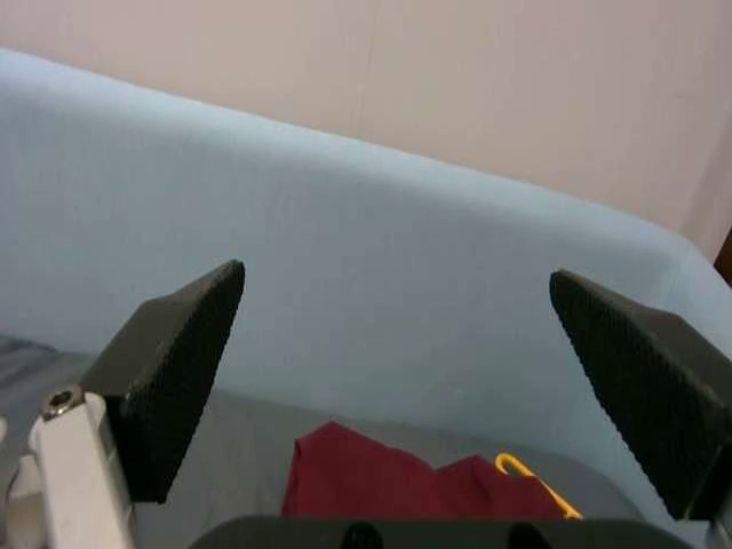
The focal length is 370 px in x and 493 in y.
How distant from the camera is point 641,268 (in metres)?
0.51

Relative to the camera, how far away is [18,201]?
46.1 cm

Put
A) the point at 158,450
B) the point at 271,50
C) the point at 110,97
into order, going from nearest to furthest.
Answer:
the point at 158,450 < the point at 110,97 < the point at 271,50

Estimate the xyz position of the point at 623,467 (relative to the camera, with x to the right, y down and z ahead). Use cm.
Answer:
(41.8, 22.8, 58.7)

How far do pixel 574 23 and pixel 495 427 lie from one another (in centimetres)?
51.4

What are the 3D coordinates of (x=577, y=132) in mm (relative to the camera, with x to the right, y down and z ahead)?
(383, -194, 657)

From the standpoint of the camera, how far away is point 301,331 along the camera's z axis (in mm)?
513

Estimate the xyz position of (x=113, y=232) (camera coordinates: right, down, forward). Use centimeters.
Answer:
(-32.0, -4.3, 47.3)

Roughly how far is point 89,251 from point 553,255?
61.5 centimetres

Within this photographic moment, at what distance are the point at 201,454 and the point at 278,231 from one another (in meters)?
0.23

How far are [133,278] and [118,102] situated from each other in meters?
0.17

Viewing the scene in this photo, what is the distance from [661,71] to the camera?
0.63 m

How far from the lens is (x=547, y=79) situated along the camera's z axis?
634 mm

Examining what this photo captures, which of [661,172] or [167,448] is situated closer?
[167,448]

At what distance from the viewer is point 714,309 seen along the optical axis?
53.4cm

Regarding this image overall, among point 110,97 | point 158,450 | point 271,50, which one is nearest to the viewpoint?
point 158,450

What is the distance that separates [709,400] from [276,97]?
0.65 meters

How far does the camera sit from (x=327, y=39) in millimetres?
612

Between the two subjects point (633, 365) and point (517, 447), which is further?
point (517, 447)

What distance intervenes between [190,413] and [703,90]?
88.4 cm

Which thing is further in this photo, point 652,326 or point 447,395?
point 447,395

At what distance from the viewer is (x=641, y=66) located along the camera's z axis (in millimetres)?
630

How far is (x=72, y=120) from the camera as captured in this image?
439 millimetres
